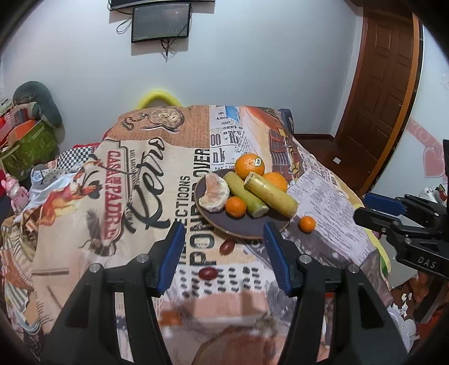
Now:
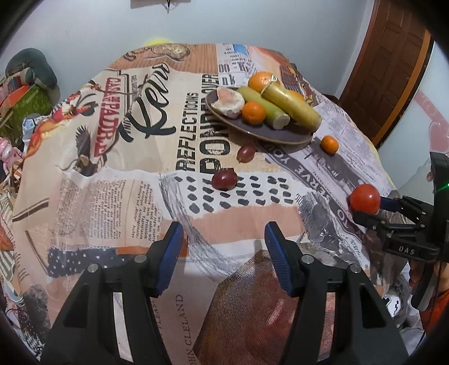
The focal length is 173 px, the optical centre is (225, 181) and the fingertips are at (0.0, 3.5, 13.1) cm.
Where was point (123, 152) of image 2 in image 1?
[128, 242]
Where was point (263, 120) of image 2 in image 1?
[245, 211]
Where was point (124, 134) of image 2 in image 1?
[128, 226]
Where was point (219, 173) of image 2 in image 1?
[204, 269]
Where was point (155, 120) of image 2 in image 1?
[152, 211]
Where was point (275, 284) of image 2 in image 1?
[241, 346]
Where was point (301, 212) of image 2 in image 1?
[268, 296]
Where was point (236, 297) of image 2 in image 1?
[213, 352]
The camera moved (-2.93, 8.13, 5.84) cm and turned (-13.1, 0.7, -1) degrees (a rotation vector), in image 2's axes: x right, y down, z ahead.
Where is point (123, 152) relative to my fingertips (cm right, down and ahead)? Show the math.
Same point in image 1: (128, 242)
Lens distortion: too large to triangulate
Estimated depth ≈ 19.5 cm
Right of the camera ≈ -13.3 cm
Down from the camera ≈ -3.8 cm
From the fingertips = (right, down, depth) - fingertips = (-13.3, -3.8, 19.5) - (0.0, 3.5, 13.1) = (-13.3, -7.3, 6.4) cm
Between the fingers? no
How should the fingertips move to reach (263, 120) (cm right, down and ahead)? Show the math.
Same point in image 1: (245, 211)
Lens distortion: too large to triangulate
Estimated depth ≈ 24.9 cm
Right of the camera ≈ 5.9 cm
Down from the camera ≈ -9.4 cm
From the fingertips = (right, down, depth) - fingertips = (5.9, -9.4, 24.9) - (0.0, 3.5, 13.1) = (5.9, -12.9, 11.8) cm
Between the fingers? no
